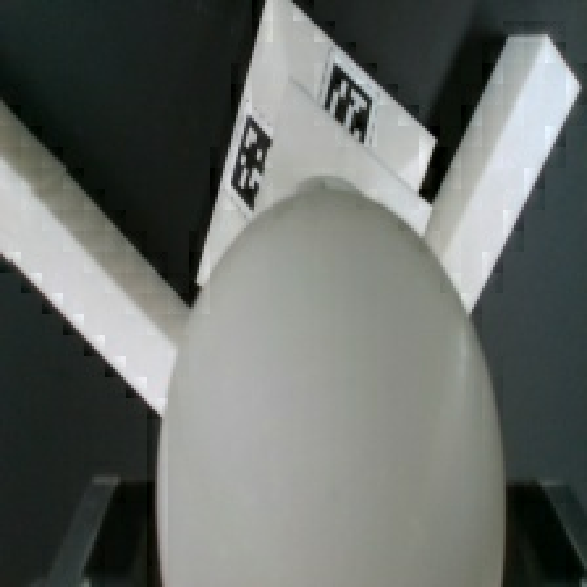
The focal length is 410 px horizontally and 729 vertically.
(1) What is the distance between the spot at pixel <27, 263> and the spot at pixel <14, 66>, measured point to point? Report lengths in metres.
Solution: 0.056 m
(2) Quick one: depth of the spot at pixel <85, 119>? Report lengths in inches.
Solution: 7.6 in
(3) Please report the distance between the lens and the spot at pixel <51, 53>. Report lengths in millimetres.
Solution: 188 mm
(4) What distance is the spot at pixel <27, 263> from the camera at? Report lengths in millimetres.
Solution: 172 mm
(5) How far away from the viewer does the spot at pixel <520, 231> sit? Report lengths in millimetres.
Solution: 211 mm
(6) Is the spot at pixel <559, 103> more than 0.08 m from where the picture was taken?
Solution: yes
